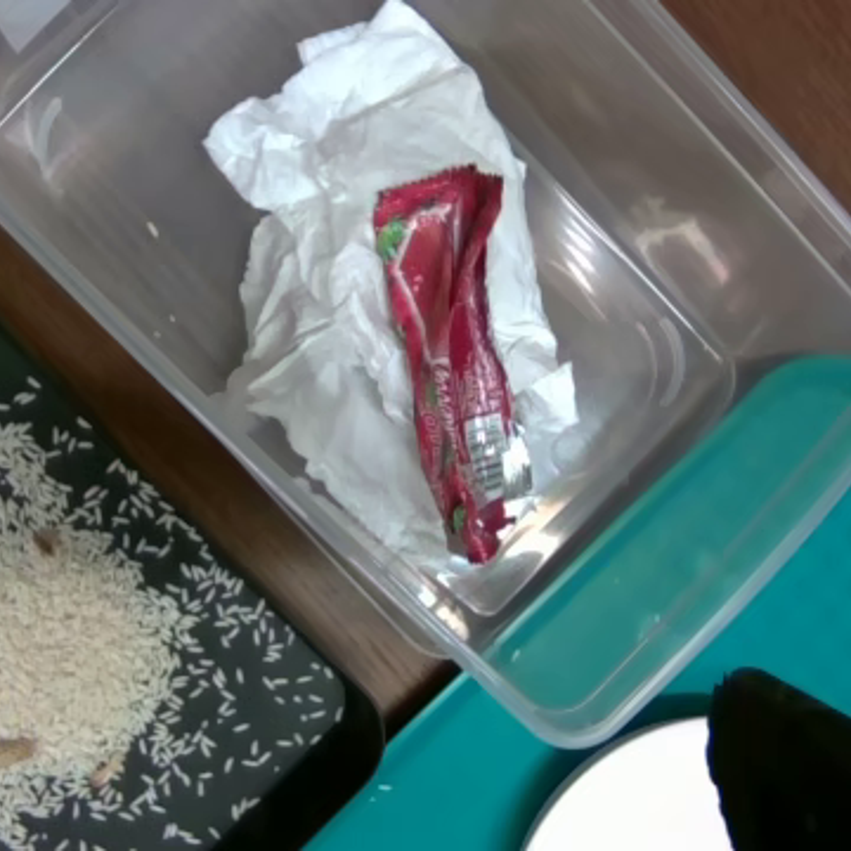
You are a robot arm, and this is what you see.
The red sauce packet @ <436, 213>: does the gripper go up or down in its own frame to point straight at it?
You'd move up.
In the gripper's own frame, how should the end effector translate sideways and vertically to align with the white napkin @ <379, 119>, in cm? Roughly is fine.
Move 1 cm to the right and 5 cm up.
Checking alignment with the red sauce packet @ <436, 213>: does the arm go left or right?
Looks like right.
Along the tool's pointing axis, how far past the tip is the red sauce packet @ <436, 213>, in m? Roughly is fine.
0.21 m.
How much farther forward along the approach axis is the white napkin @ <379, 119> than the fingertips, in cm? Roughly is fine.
I'd say 24 cm.
